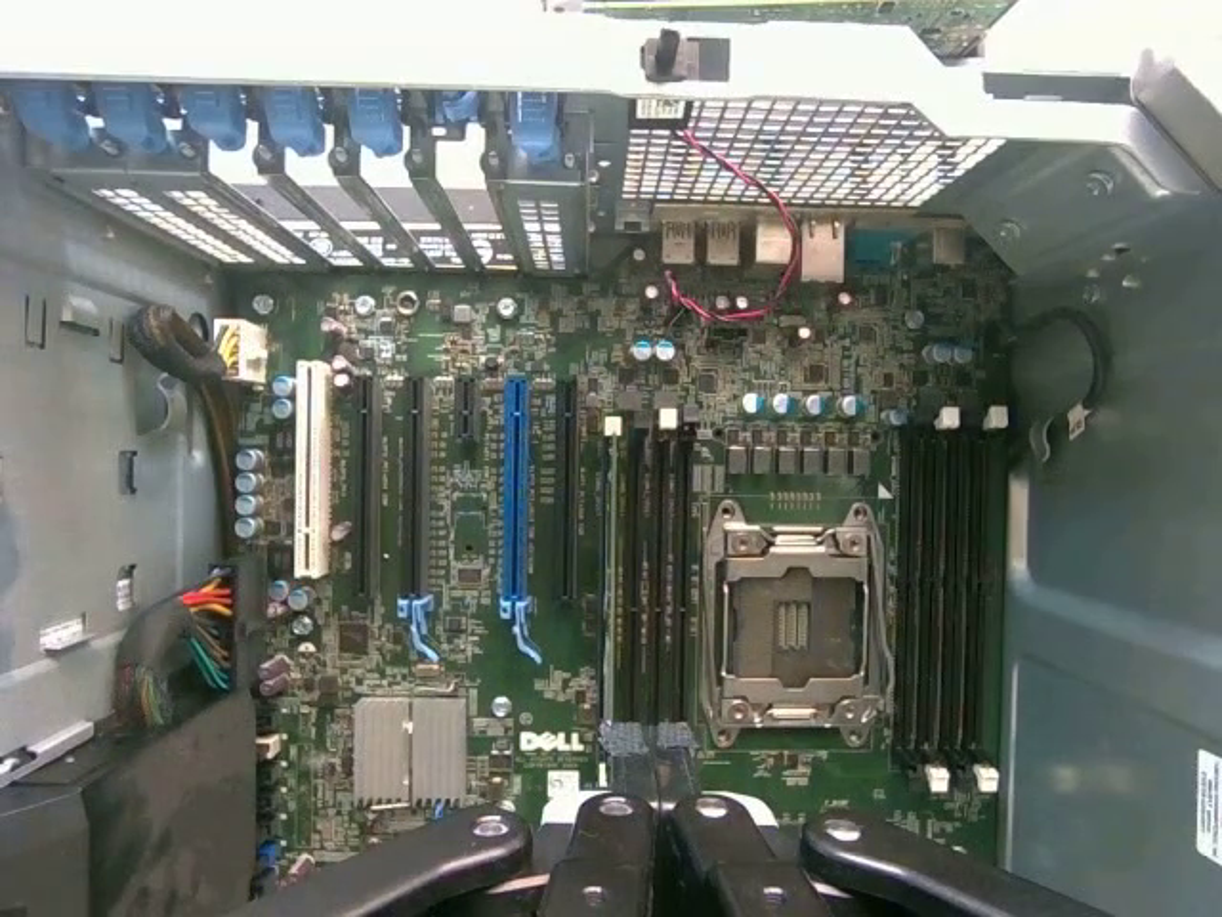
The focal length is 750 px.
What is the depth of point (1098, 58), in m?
0.185
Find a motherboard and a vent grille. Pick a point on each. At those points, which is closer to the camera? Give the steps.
Motherboard: at (558, 511), depth ≈ 31.0 cm
Vent grille: at (825, 153), depth ≈ 23.4 cm
Depths: 23.4 < 31.0
Closer to the camera: vent grille
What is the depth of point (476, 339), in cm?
31.5
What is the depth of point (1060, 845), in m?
0.283
